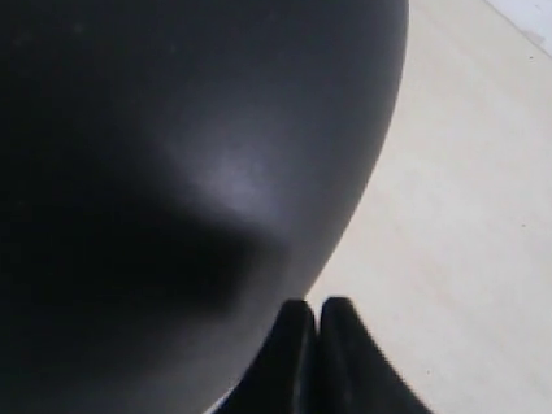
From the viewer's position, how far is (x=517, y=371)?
1.565 ft

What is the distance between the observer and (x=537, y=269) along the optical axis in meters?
0.509

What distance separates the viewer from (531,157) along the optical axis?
54.5cm

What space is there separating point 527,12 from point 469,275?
10.02 inches

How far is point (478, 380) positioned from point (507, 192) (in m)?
0.158

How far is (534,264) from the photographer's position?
510 millimetres

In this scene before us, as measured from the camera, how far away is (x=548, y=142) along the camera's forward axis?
55.3 centimetres

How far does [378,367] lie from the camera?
0.091 metres

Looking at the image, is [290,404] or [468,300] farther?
[468,300]

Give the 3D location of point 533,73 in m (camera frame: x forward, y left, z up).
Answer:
(0.578, -0.239, 0.124)

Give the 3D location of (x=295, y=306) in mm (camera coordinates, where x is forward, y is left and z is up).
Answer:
(112, -3, -17)

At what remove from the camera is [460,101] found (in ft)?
1.832

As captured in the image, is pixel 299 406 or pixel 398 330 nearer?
pixel 299 406

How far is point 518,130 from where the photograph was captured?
1.817 ft

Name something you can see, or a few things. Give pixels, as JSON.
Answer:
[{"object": "shell", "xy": [129, 123]}]

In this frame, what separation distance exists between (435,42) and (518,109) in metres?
0.098

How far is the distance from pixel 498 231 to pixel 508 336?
0.278 feet

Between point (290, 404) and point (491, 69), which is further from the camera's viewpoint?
point (491, 69)
